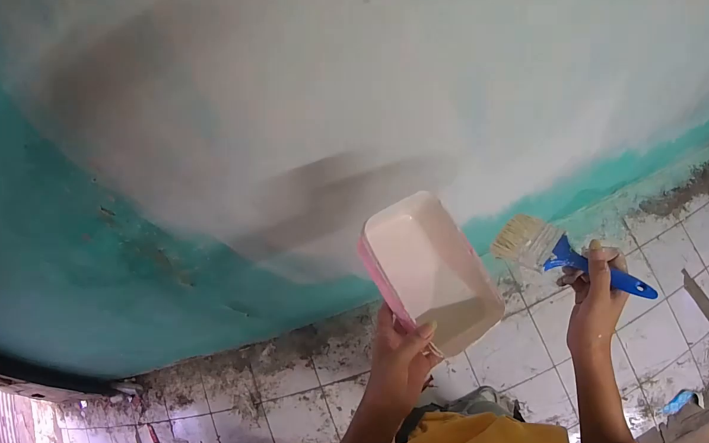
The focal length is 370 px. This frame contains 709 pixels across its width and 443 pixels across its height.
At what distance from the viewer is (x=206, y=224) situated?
702 mm

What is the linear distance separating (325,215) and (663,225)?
5.009 ft

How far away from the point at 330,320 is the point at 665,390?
1.475m

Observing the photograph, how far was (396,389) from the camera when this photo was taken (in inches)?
14.09

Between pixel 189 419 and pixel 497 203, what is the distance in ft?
5.323

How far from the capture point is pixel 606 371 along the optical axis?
1.020 feet

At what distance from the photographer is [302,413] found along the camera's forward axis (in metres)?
1.353

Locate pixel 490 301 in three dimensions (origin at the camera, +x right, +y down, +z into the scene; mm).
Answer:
(163, 100, 419)

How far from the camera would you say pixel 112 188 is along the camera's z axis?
1.681 feet

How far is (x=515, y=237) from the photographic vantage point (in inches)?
15.04

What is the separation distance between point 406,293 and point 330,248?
483 mm

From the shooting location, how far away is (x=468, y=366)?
1280mm

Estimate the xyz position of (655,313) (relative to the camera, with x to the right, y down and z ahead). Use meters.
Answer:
(1.223, 0.418, 1.105)

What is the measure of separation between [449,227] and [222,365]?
1465 mm

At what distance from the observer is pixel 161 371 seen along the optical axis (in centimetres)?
153.6

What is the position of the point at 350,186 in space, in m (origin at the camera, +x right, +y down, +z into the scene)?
(-0.007, -0.068, 0.712)

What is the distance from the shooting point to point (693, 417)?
84.7cm
